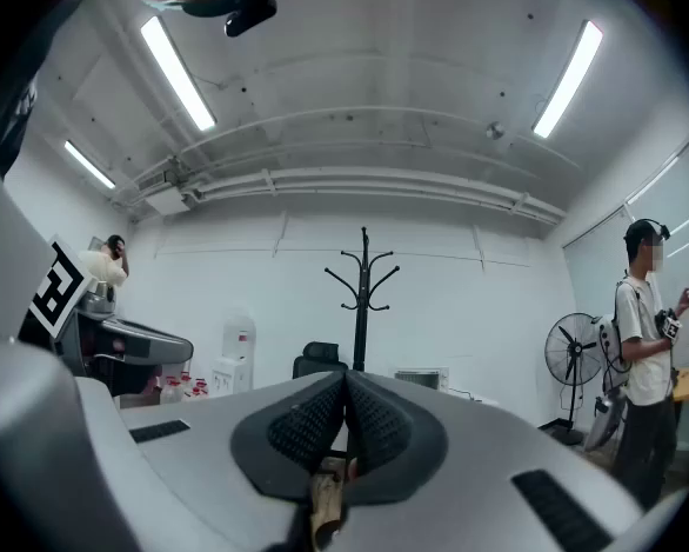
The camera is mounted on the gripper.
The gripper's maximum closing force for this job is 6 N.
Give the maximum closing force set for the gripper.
The maximum closing force is set to 6 N.
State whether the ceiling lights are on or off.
The ceiling lights are on.
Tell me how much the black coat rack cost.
I can't tell what the coat rack cost from the photo.
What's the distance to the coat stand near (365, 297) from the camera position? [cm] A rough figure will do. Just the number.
86
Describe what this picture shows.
A wide-angle view past a grey gripper shows a white-walled room with a black coat rack in the middle, a person and a large fan on the right, another person on the left, and bright ceiling lights above.
